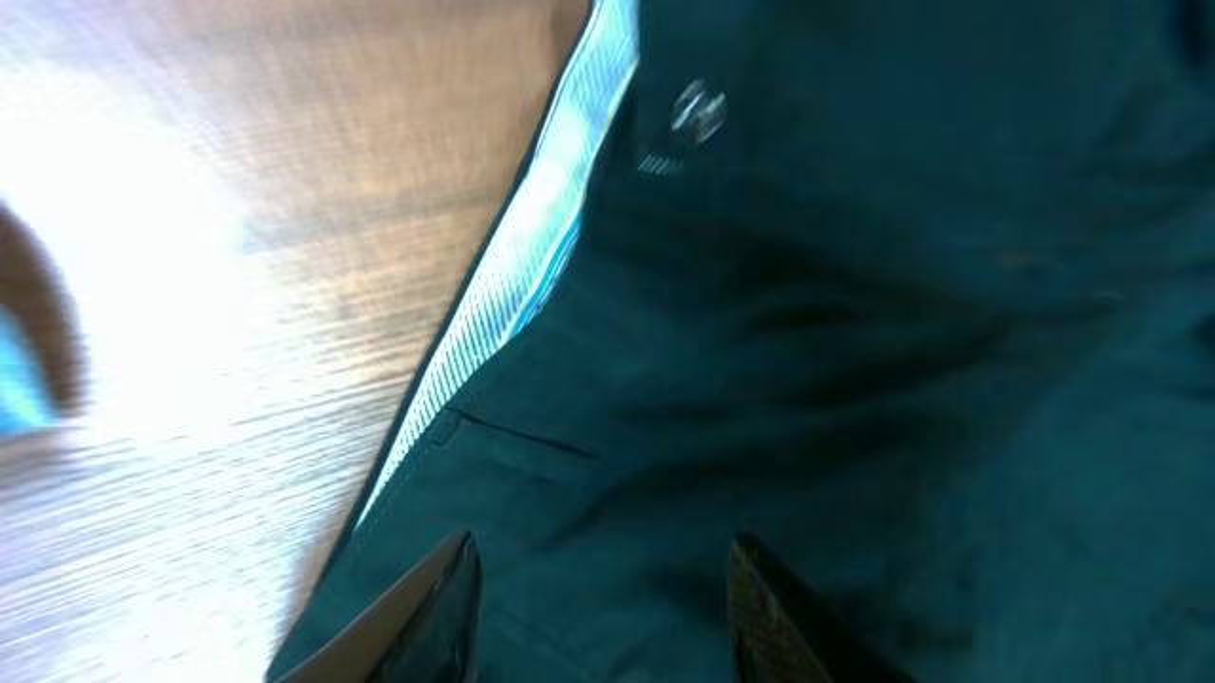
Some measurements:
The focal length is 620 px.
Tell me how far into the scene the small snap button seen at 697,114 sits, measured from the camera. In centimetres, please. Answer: 19.4 cm.
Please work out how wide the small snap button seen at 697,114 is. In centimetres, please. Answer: 1.5 cm.
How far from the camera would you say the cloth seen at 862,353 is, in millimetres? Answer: 223 mm.
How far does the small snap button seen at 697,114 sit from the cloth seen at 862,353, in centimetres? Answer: 10.3 cm.
